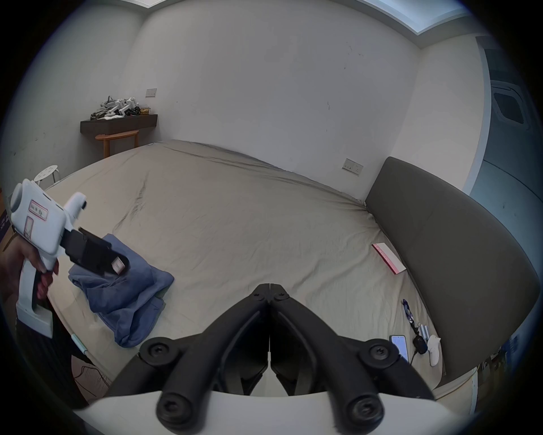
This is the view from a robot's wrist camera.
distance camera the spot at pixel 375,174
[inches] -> The depth is 48 in.
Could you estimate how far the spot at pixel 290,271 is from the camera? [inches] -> 18 in or so.
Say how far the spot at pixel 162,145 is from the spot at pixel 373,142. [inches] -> Estimated: 71 in.
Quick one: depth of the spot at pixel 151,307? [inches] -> It's about 9 in away.
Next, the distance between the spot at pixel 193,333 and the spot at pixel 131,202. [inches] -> Looks like 20 in.
